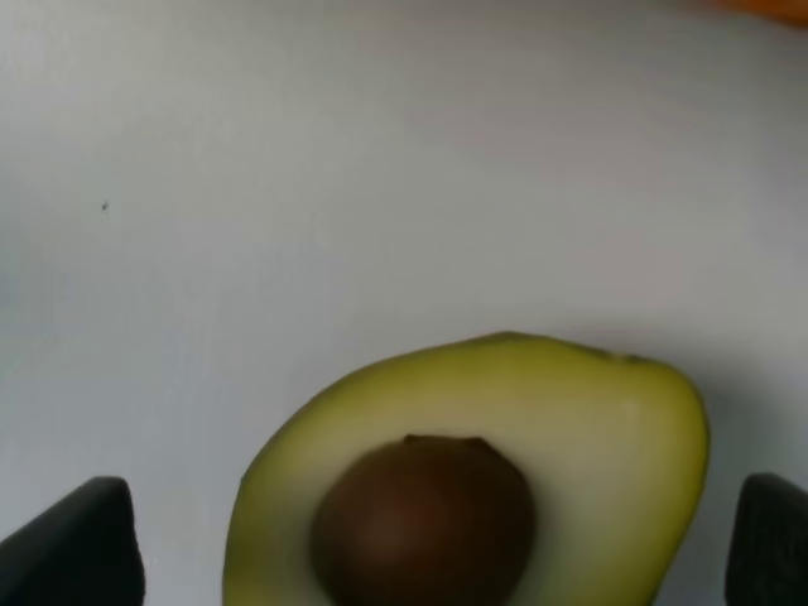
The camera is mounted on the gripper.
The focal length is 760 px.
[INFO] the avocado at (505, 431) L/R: right
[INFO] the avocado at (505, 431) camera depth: 5.2 in
